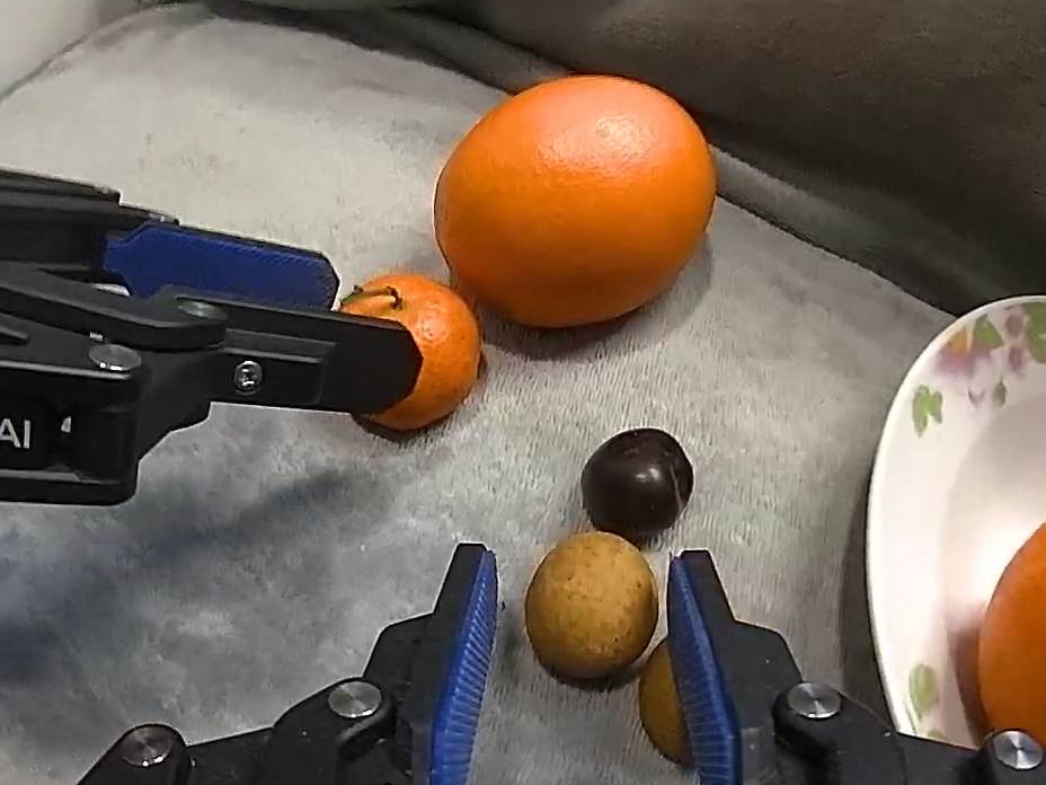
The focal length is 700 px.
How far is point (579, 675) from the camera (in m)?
0.124
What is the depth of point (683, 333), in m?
0.188
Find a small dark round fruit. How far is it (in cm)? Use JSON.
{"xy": [639, 477], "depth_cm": 14.3}
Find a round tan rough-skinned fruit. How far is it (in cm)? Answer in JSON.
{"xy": [590, 605], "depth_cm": 12.1}
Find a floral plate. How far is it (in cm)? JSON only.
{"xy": [1034, 406], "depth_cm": 16.3}
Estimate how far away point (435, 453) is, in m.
0.162
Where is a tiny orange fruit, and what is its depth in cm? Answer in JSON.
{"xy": [445, 329], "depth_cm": 15.3}
